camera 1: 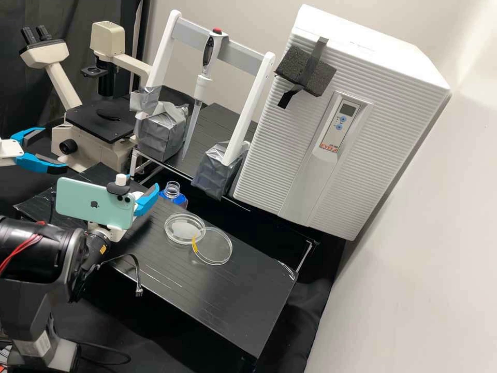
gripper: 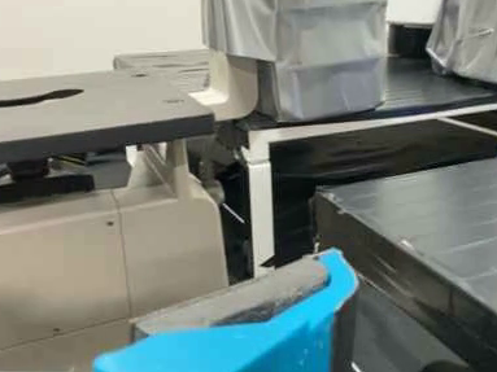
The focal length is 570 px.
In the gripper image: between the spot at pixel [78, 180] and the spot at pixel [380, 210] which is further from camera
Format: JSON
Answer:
{"result": "spot at pixel [78, 180]"}
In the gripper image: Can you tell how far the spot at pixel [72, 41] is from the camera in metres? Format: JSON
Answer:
{"result_m": 0.926}
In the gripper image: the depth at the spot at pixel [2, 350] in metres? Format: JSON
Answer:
{"result_m": 0.339}
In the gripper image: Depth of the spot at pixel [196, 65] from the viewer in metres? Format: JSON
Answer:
{"result_m": 0.697}
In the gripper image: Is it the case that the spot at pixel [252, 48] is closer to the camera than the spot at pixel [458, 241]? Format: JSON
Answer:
{"result": false}
